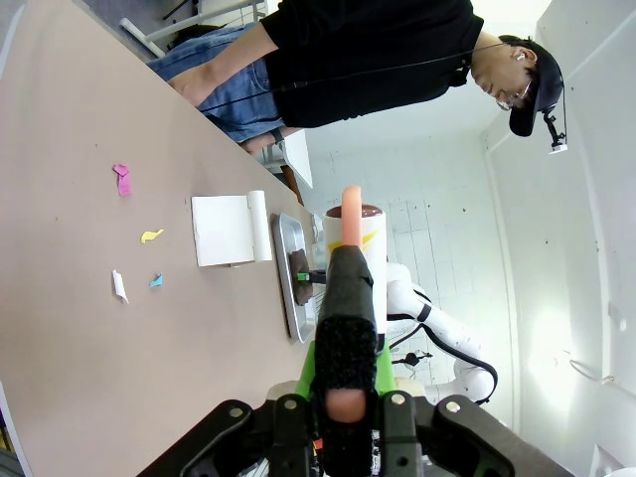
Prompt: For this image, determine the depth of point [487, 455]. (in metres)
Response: 0.071 m

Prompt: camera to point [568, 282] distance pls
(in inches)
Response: 94.6 in

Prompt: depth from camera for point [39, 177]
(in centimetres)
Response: 22.4 cm

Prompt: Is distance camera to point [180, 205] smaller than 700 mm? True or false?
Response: True

